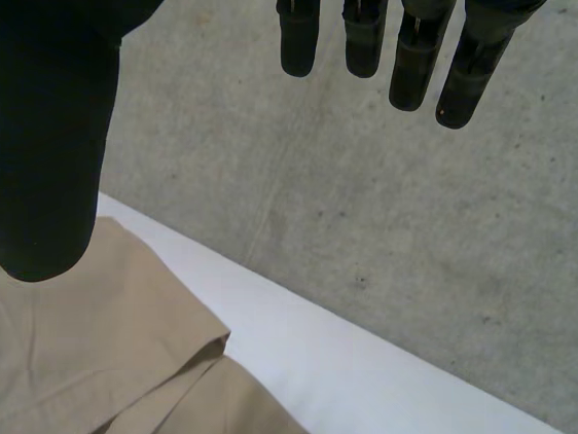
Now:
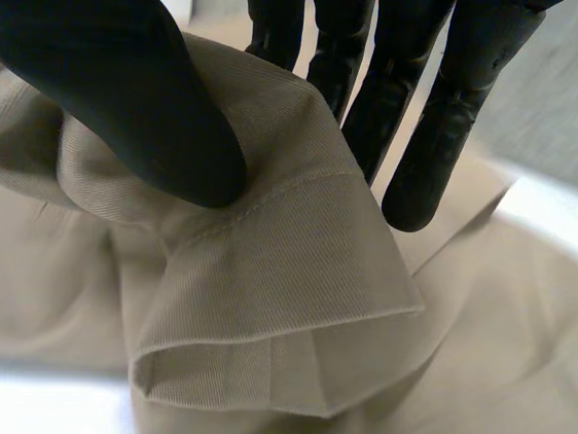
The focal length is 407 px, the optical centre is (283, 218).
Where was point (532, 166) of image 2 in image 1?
[313, 297]
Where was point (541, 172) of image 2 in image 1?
[319, 302]
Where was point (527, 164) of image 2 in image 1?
[310, 295]
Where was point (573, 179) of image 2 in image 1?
[340, 309]
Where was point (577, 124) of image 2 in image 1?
[339, 267]
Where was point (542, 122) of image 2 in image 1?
[317, 264]
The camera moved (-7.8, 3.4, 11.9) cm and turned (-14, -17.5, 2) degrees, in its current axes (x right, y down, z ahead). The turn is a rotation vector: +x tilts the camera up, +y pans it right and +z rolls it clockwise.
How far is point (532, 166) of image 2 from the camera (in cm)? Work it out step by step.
Match in image 1: (313, 297)
Lens distortion: small
Without the rotation = (313, 297) rotated by (14, 17.5, -2) degrees = (445, 194)
Parallax in x = 445 - 532 = -87 px
Pixels from centre = 445 - 283 = 162 px
Depth = (focal length * move right - pixels from centre * move ahead) / parallax = (407 * (-7.8) - 162 * 11.9) / (-87) = (-3174.6 - 1927.8) / (-87) = -5102.4 / (-87) = 58.6 cm
